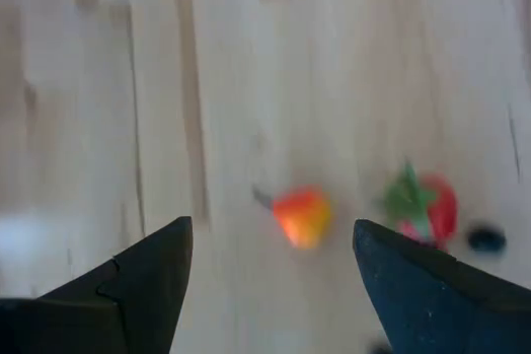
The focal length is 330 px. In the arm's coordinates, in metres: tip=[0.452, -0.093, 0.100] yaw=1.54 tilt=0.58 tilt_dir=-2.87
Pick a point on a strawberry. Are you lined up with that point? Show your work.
Strawberry: pixel (421, 208)
Going straight down, the gripper lands at: (286, 235)
Gap right in the image ≈ 0.062 m
Gap up in the image ≈ 0.011 m
Image right, in the arm's axes = (cos(yaw), sin(yaw)) = (cos(1.54), sin(1.54)) = (0.031, 1.000)
Image up, in the arm's axes = (-sin(yaw), cos(yaw)) = (-1.000, 0.031)
Move = gap right × image right + gap up × image up = 0.062 × (0.031, 1.000) + 0.011 × (-1.000, 0.031) = (-0.009, 0.062) m
Goal = tip + move = (0.452, -0.093) + (-0.009, 0.062) = (0.443, -0.031) m
Distance to move = √((-0.009)² + 0.062²) = 0.063 m
Lined up (within 0.02 m)? 0.063 ≥ 0.02, so no
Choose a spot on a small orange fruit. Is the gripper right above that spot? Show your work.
Small orange fruit: pixel (302, 214)
Going straight down, the gripper lands at: (286, 235)
Gap right in the image ≈ 0.009 m
Gap up in the image ≈ 0.009 m
Image right, in the arm's axes = (cos(yaw), sin(yaw)) = (cos(1.54), sin(1.54)) = (0.031, 1.000)
Image up, in the arm's axes = (-sin(yaw), cos(yaw)) = (-1.000, 0.031)
Move = gap right × image right + gap up × image up = 0.009 × (0.031, 1.000) + 0.009 × (-1.000, 0.031) = (-0.009, 0.009) m
Goal = tip + move = (0.452, -0.093) + (-0.009, 0.009) = (0.443, -0.084) m
Distance to move = √((-0.009)² + 0.009²) = 0.013 m
Lined up (within 0.02 m)? 0.013 < 0.02, so yes
